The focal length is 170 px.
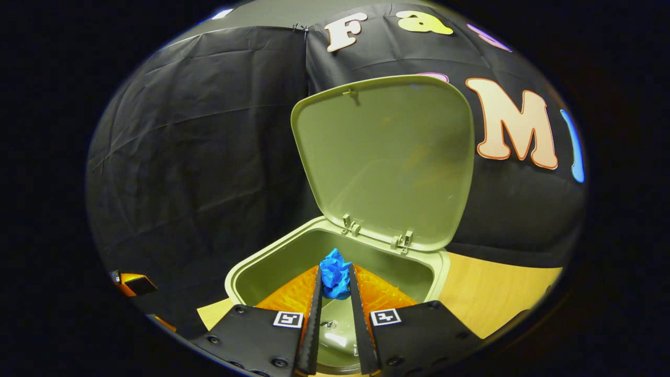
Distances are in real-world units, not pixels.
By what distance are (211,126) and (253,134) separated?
0.203m

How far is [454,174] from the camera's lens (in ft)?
0.376

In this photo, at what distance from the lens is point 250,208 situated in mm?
747

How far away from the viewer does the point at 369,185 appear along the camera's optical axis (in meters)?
0.187

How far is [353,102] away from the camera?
139 millimetres

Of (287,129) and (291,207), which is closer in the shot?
(287,129)

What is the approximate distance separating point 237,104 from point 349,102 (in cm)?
70.8

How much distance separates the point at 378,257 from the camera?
0.217 m

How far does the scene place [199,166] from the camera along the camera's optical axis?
541 mm

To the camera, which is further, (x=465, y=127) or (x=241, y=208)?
(x=241, y=208)

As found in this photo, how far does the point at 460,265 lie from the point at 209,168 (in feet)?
3.280

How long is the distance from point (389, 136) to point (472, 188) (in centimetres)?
53.5

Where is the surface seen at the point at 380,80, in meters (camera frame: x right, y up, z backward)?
(0.043, 0.121, -0.108)

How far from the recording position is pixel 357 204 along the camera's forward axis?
0.217 meters

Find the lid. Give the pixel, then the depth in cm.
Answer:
[387, 157], 15.4 cm

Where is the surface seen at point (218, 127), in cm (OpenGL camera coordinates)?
(-47.4, 36.8, -54.1)

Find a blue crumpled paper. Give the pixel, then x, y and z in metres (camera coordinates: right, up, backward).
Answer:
(335, 274), at (0.003, -0.063, -0.127)

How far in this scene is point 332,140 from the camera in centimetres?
18.8

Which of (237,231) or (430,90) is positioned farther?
(237,231)
